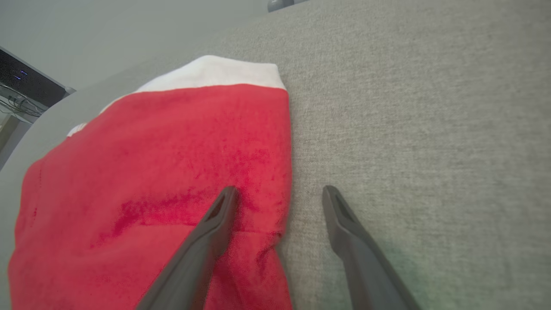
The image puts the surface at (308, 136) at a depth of 12.5 centimetres.
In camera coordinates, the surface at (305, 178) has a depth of 11.3 centimetres.
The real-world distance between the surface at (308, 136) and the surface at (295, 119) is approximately 1.7 centimetres.
